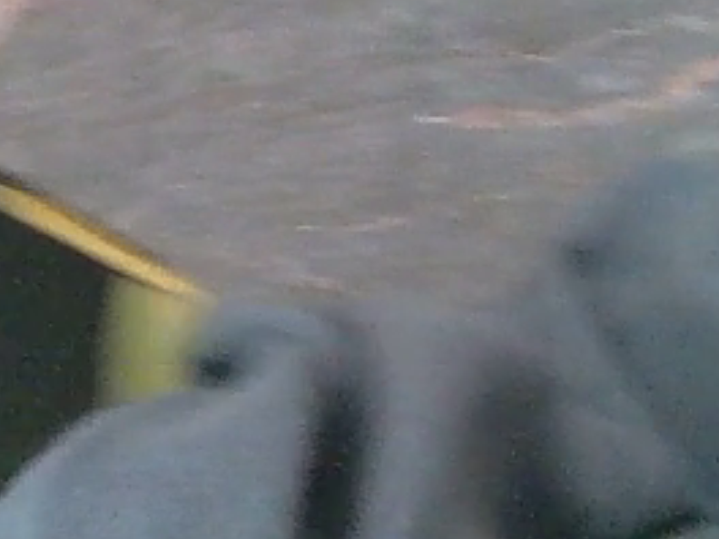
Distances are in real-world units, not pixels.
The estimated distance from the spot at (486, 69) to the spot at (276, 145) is 93 mm.
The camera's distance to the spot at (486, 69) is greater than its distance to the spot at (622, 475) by 220 mm.
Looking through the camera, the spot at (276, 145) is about 458 mm away.
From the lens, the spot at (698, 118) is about 362 mm away.
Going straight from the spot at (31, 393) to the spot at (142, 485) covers 73 mm.
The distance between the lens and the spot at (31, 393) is 163 mm.
